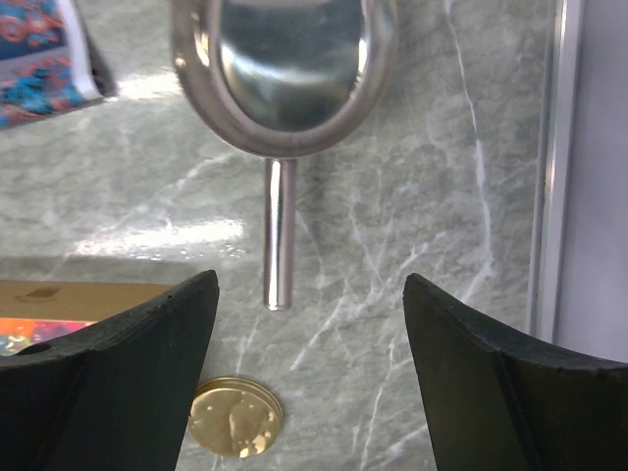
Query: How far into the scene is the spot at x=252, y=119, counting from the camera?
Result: About 9.8 in
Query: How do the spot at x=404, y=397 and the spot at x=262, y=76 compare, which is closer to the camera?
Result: The spot at x=262, y=76
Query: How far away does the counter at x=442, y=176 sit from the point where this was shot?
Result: About 10.3 in
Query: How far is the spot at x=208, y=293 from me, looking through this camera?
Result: About 5.5 in
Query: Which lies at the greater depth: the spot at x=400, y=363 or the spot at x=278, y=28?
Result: The spot at x=400, y=363
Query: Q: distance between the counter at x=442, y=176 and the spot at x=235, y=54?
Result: About 6.1 in
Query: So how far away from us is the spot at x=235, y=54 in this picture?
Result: About 9.3 in
